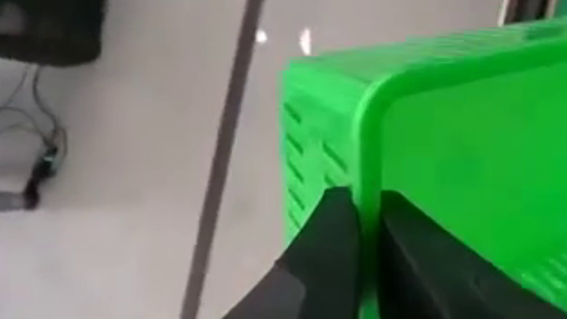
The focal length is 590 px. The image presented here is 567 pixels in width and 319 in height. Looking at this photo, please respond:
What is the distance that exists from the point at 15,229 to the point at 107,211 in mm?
744

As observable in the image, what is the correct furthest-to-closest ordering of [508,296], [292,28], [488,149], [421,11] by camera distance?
1. [292,28]
2. [421,11]
3. [488,149]
4. [508,296]

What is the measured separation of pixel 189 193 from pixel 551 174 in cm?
175.9

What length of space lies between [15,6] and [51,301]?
115.8 cm

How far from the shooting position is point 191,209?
1897mm

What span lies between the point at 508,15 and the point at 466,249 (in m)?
0.334

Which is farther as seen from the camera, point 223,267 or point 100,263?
point 100,263

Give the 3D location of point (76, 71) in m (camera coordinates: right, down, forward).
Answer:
(-0.847, -0.365, 2.454)

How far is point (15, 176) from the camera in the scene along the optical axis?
8.835 feet

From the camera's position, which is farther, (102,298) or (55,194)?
(55,194)

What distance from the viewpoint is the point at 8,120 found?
278.6cm

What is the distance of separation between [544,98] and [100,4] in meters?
2.424

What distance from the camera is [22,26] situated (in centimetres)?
219.4

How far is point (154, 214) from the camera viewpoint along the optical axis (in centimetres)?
202.3

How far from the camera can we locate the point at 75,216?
2370mm

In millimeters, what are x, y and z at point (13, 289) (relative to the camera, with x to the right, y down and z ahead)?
(-1167, 557, 2672)

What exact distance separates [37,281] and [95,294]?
1.479 ft

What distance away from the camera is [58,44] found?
2.292 meters

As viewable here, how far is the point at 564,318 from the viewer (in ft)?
0.196

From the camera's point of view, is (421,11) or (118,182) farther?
(118,182)

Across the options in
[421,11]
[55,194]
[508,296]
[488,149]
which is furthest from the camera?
[55,194]

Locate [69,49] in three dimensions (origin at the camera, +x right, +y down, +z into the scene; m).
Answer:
(-0.832, -0.431, 2.323)

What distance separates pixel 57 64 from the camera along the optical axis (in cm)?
235.8
